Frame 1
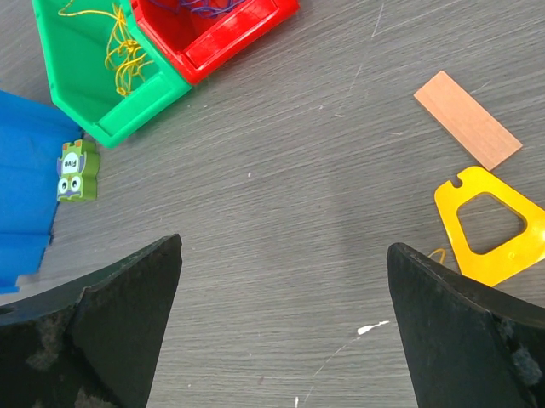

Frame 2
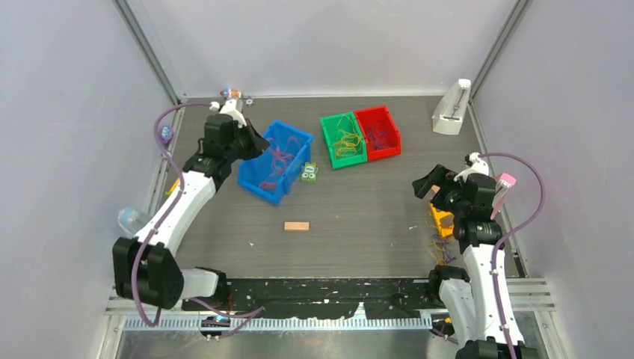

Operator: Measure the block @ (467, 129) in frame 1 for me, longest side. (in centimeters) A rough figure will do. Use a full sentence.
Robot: Physically, the block @ (467, 129) in frame 1 is about 7 cm in length.
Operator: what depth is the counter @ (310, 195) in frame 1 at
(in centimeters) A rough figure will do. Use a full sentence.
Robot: From where the picture was taken, the counter @ (310, 195) in frame 1 is about 30 cm away.
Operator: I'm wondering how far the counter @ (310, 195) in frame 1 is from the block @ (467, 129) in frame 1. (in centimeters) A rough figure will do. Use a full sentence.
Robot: The Euclidean distance from the block @ (467, 129) in frame 1 to the counter @ (310, 195) in frame 1 measures 13 cm.
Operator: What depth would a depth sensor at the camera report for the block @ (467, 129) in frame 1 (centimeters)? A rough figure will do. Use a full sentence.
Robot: Looking through the camera, the block @ (467, 129) in frame 1 is about 24 cm away.
